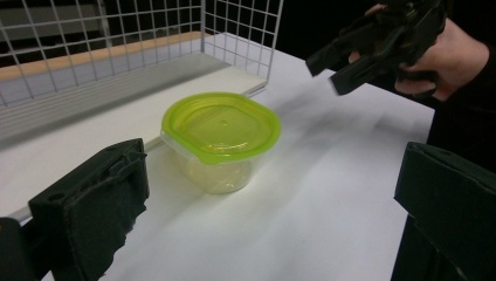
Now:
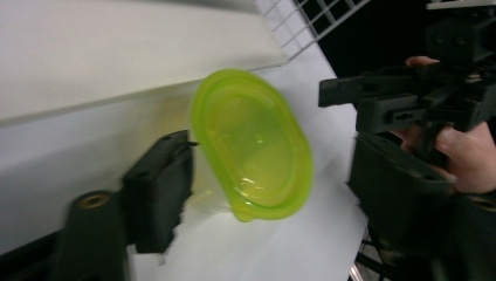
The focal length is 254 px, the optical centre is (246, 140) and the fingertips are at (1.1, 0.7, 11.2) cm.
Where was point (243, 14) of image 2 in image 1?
[218, 71]
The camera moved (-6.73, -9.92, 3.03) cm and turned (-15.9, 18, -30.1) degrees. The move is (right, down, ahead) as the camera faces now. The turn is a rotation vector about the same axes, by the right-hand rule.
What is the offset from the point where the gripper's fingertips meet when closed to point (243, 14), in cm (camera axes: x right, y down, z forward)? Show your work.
Match in image 1: (218, 71)
Lens distortion: small
Without the rotation = (218, 71) rotated by (15.9, -18, 30.1) degrees = (195, -48)
Parallax in y = -48 − 14 = -62 px
Pixels from centre = -48 − 140 = -188 px
Depth = (focal length × move down − pixels from centre × move ahead) / parallax = (254 × (-9.92) − (-188) × 3.03) / (-62) = (-2519.68 − (-569.64)) / (-62) = -1950.04 / (-62) = 31.5 cm
Right of the camera = (x − centre x) × depth / focal length = (243 − 246) × 31.5 / 254 = -0.4 cm
Down from the camera = (y − centre y) × depth / focal length = (14 − 140) × 31.5 / 254 = -15.6 cm
From the fingertips = (right, down, depth) − fingertips = (-0.4, -15.6, 31.5) − (1.1, 0.7, 11.2) = (-1.5, -16.3, 20.3) cm
If I closed now, would that point be between the fingertips? no
